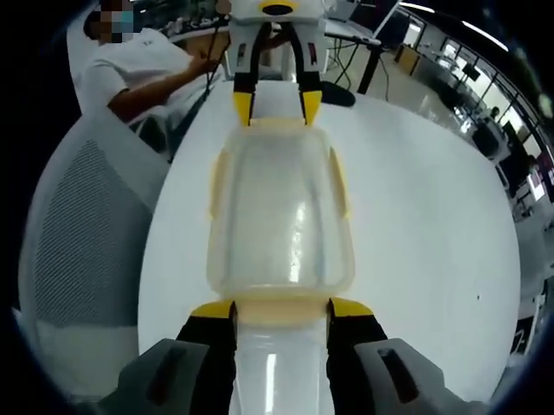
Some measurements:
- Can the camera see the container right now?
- Yes
